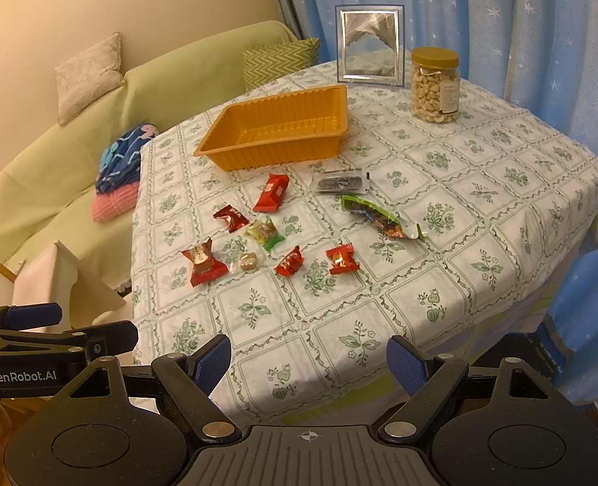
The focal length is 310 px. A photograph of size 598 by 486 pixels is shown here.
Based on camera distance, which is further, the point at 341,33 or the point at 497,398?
the point at 341,33

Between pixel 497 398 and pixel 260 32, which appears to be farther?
pixel 260 32

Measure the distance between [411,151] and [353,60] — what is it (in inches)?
14.46

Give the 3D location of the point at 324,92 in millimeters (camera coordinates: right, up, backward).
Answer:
(50, 314, -592)

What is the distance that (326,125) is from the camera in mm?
605

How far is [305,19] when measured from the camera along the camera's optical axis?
4.398 ft

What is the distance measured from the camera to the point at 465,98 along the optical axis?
60.2 centimetres

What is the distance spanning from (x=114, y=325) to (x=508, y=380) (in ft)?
0.61

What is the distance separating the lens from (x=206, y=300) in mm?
375

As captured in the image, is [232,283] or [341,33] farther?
[341,33]

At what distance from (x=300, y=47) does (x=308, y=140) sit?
101.1 centimetres

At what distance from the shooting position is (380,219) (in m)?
0.37

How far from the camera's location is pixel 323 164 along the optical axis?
1.687 ft

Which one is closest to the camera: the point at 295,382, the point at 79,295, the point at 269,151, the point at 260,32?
the point at 295,382

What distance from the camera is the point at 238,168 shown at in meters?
0.56

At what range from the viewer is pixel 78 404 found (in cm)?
5.3

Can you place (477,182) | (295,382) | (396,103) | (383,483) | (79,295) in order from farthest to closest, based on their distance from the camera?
(79,295) > (396,103) > (477,182) > (295,382) > (383,483)

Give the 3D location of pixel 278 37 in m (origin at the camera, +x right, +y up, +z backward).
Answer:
(-0.123, 1.127, -1.432)

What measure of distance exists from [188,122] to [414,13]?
78.2cm

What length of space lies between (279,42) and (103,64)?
0.97m

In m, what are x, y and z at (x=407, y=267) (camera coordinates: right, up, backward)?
(0.125, -0.027, -0.342)

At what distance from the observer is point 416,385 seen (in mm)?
94

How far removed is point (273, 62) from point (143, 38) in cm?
87.7
